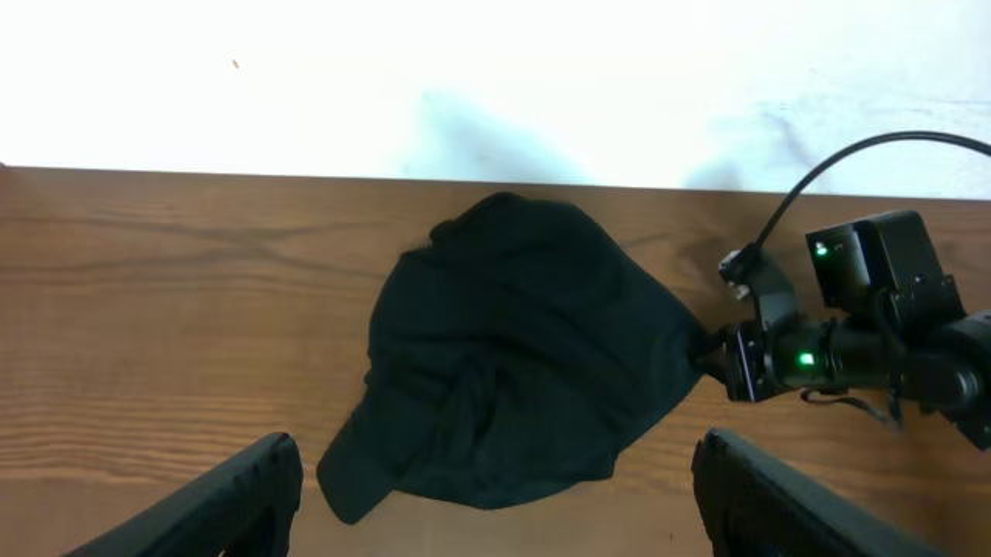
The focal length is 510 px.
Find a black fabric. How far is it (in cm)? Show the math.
Position in the image: (531, 339)
Opposite edges: (377, 503), (618, 246)
Span in the image = √((618 - 377)² + (503 - 246)²) = 352 px
Actual span ≈ 35.8 cm
Depth = focal length · actual span / span in the image = 510 · 35.8 / 352 = 51.9 cm
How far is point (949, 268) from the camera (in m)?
0.593
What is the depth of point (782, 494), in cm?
6.9
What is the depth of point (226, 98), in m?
0.511
